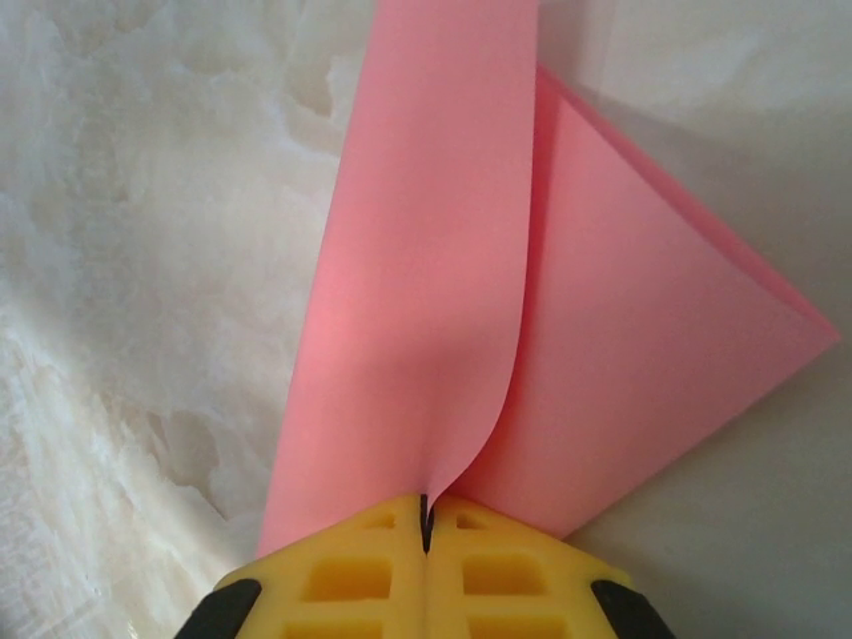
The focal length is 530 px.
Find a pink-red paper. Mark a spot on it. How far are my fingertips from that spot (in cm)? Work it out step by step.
Where the fingertips would meet: pixel (429, 523), depth ≈ 9.3 cm
Pink-red paper: pixel (537, 322), depth ≈ 7.5 cm
Forward = object depth - fingertip depth = 7.5 - 9.3 = -1.8 cm
Right of the fingertips ≈ 1.5 cm
Down from the fingertips ≈ -3.6 cm
Distance = √(forward² + right² + down²) = √((-1.8)² + 1.5² + (-3.6)²) = 4.3 cm
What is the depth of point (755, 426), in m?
0.06
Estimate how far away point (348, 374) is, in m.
0.10
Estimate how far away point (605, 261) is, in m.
0.07
